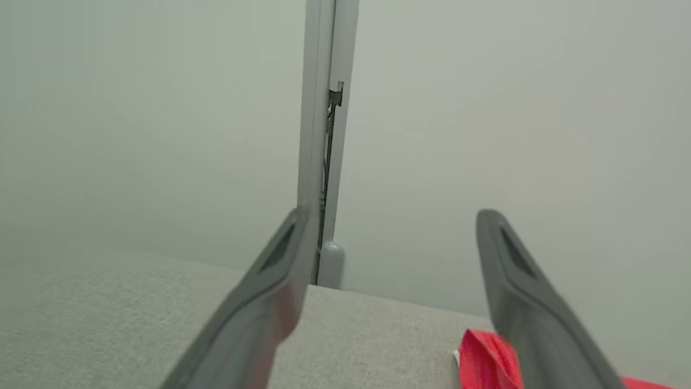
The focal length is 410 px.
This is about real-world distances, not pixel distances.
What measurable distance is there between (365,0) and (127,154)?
1.476 ft

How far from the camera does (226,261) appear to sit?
727 mm

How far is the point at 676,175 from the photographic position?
1.586ft

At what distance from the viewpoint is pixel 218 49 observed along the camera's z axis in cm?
58.0

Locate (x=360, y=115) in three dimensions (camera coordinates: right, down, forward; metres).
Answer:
(0.022, -0.111, 0.567)

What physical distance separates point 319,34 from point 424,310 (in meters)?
0.38

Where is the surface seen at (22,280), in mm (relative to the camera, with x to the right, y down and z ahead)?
(-262, 70, 357)

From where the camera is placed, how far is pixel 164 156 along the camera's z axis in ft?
2.20

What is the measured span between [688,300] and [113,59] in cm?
93.2

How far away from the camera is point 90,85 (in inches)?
25.74

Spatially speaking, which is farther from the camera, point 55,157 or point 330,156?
point 55,157

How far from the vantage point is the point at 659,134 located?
1.543 feet

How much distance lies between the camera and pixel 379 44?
52.2cm

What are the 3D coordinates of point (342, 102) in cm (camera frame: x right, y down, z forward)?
(-0.3, -12.9, 56.8)

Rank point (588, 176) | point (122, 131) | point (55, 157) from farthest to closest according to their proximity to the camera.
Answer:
point (55, 157), point (122, 131), point (588, 176)

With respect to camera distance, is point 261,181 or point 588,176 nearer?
point 588,176

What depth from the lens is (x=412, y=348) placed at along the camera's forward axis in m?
0.32

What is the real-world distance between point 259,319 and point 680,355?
31.46 inches

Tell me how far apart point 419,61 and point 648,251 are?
43.2 centimetres

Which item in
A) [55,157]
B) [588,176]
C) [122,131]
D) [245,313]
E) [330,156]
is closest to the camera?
[245,313]

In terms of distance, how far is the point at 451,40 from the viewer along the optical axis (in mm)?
496

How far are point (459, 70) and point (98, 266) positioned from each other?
17.59 inches

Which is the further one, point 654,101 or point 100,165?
point 100,165
